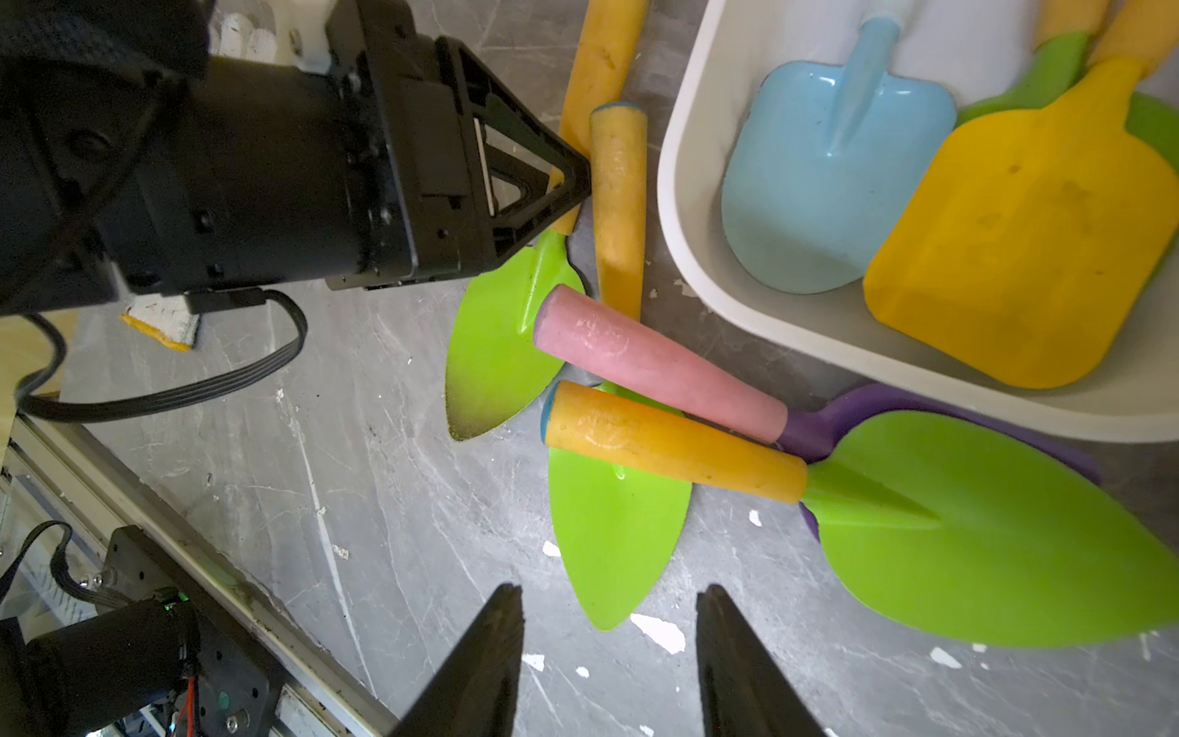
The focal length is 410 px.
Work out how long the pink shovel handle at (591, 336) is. The longest side of the pink shovel handle at (591, 336) is approximately 103 millimetres.
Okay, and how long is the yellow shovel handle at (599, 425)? The longest visible dimension of the yellow shovel handle at (599, 425) is 102 millimetres.
